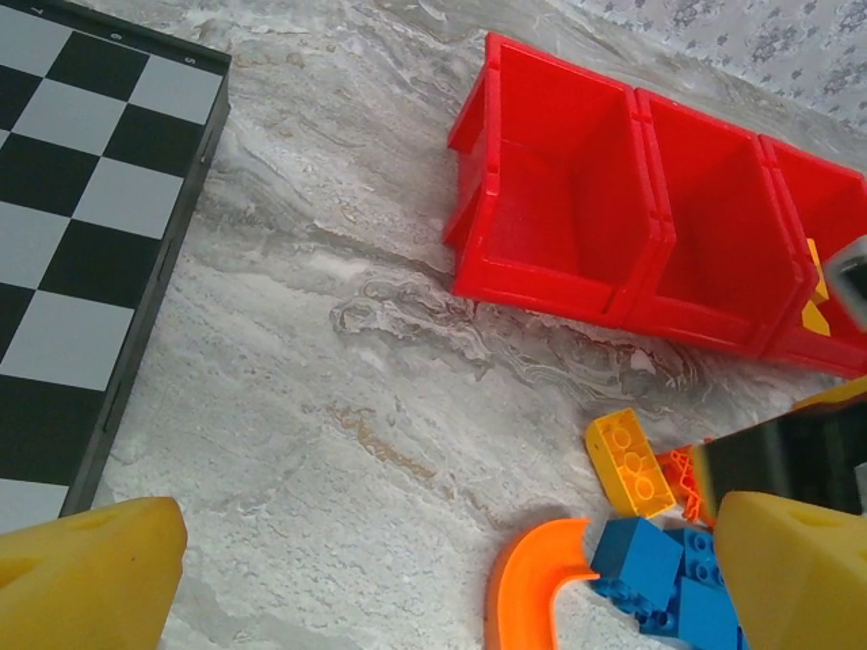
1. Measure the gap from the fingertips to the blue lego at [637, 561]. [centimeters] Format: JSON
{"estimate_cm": 24.0}
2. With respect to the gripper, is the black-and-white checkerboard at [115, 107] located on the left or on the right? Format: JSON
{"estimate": "left"}
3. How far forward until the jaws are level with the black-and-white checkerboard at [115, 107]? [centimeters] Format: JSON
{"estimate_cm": 23.5}
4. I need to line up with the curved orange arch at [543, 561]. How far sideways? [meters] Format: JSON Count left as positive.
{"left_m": -0.054}
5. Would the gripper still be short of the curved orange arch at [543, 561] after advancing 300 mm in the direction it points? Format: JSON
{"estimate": false}
